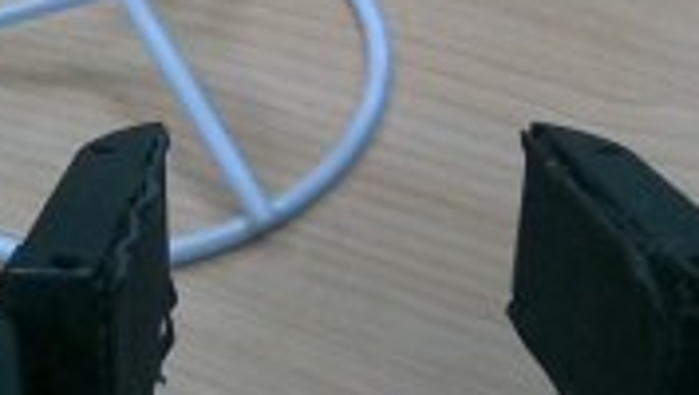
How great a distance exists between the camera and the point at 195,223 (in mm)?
189

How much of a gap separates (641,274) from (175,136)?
14.5cm

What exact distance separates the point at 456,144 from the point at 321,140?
0.03 meters

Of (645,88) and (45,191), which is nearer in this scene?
(45,191)

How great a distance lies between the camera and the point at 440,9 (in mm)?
238

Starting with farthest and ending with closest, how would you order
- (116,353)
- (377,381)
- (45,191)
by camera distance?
(45,191)
(377,381)
(116,353)

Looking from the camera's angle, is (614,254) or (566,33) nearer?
(614,254)

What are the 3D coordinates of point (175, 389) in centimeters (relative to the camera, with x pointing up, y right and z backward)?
(-3.7, -3.4, -16.5)

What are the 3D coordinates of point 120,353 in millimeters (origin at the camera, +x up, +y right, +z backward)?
(-13, -20, -74)

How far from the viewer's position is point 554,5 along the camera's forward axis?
241 mm

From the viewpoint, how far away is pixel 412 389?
169 mm

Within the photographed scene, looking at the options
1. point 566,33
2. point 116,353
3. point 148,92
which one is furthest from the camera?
point 566,33

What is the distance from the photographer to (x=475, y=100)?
21.6 cm

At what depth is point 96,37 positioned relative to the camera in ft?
0.73

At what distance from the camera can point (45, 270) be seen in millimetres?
70

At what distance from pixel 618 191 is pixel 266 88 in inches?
5.48

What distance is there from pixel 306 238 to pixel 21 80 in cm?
8.8

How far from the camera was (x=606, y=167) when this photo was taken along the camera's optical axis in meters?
0.09

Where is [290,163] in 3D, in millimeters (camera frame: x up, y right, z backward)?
(8, -14, -201)

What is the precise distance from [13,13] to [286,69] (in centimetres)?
7.0

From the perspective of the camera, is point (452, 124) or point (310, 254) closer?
point (310, 254)

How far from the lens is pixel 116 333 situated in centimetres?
7.3

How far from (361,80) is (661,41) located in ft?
0.27
